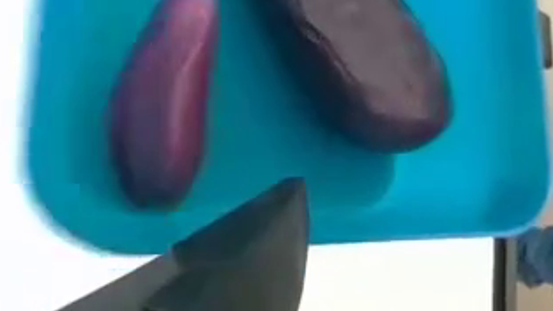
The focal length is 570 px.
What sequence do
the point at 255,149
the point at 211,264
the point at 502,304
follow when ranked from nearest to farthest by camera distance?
the point at 211,264
the point at 255,149
the point at 502,304

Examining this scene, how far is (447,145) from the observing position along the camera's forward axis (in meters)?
0.181

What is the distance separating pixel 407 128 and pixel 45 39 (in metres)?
0.104

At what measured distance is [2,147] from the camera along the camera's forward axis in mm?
163

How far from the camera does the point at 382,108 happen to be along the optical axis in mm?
166

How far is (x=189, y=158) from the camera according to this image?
16.5cm

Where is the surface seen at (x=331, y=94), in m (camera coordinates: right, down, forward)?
(0.017, -0.018, 0.172)

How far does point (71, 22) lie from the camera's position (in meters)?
0.172

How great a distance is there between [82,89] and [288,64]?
0.206 feet

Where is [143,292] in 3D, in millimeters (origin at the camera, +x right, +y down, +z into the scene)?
(-14, 15, 69)

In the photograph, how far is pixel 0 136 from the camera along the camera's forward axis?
6.43 inches

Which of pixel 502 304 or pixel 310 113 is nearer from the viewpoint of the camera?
pixel 310 113

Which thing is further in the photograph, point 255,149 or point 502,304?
point 502,304

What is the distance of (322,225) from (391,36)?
66 millimetres

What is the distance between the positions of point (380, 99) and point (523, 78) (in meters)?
0.044

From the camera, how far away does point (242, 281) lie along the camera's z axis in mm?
75

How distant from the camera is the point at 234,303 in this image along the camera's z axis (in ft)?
0.240
